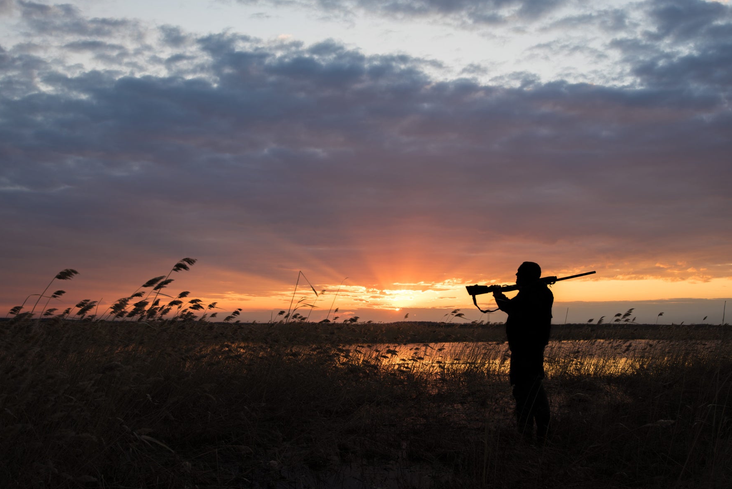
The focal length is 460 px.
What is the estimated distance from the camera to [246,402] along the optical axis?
21.7 ft

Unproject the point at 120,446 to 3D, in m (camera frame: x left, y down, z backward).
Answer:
(2.39, 1.97, -4.50)

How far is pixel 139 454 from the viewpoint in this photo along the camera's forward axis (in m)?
4.54

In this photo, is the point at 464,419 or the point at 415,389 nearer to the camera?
the point at 464,419

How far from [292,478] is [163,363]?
10.2ft

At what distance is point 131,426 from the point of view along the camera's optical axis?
5024 millimetres

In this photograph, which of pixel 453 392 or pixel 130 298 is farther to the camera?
pixel 453 392

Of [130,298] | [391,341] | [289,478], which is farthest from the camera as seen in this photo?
[391,341]

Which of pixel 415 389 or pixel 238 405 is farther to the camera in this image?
pixel 415 389

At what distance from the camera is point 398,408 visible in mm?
7125

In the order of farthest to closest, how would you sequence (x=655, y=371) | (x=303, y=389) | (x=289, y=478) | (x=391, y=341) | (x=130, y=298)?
1. (x=391, y=341)
2. (x=655, y=371)
3. (x=303, y=389)
4. (x=130, y=298)
5. (x=289, y=478)

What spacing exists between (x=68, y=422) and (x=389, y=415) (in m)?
3.96

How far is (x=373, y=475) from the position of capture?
16.0 ft

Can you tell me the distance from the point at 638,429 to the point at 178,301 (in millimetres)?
6150

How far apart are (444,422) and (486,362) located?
4244 mm

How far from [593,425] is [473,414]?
1.83 metres

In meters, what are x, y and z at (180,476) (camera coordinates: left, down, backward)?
(1.74, 2.17, -4.33)

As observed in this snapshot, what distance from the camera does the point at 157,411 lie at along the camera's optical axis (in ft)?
19.1

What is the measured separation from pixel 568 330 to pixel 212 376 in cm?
1172

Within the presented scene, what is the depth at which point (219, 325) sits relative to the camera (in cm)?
884

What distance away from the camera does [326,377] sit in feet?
26.4

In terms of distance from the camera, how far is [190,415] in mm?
5958

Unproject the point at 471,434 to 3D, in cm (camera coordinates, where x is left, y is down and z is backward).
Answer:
(-139, 249, -608)
